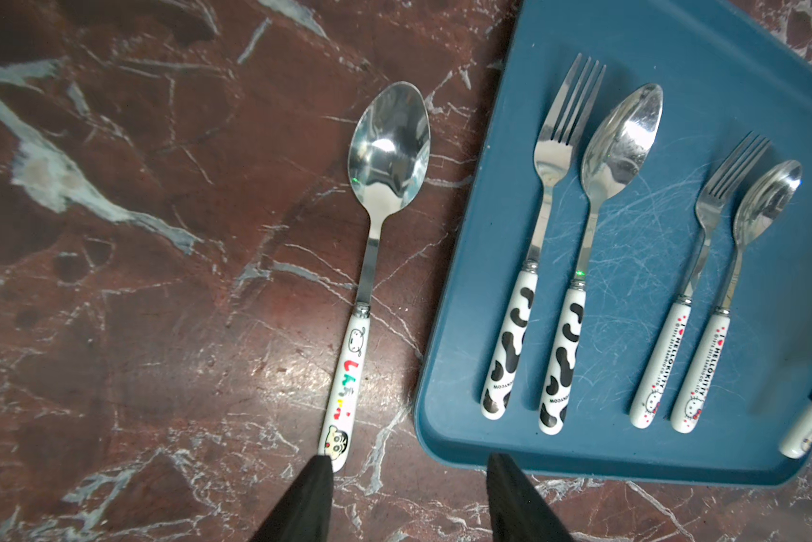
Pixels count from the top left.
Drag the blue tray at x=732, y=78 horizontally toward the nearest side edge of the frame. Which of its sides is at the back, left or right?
Left
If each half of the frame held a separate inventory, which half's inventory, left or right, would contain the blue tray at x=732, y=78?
Right
